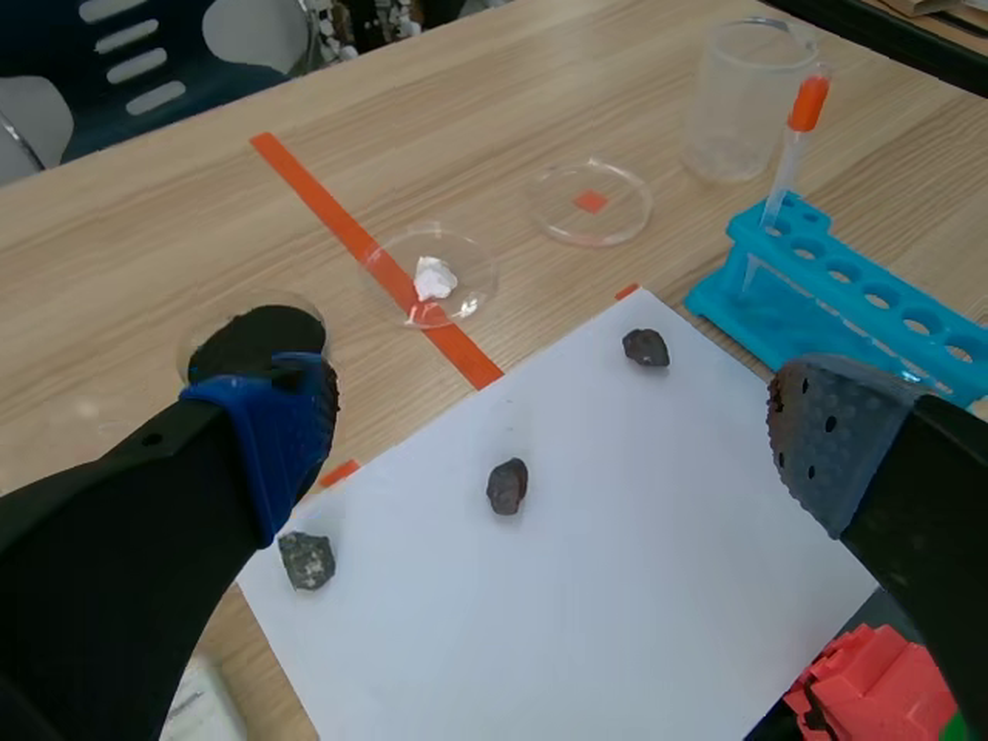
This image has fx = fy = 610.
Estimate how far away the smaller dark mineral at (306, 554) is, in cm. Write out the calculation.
Real size ≈ 2.7 cm
Edge pixels: (301, 533), (316, 588)
Size in the image = √((316 − 301)² + (588 − 533)²) = 57 px
Depth = focal length × real size ÷ size in the image = 610 × 2.7 ÷ 57 = 28.9 cm
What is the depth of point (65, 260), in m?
0.419
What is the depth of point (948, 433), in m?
0.076
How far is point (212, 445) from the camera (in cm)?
8.5
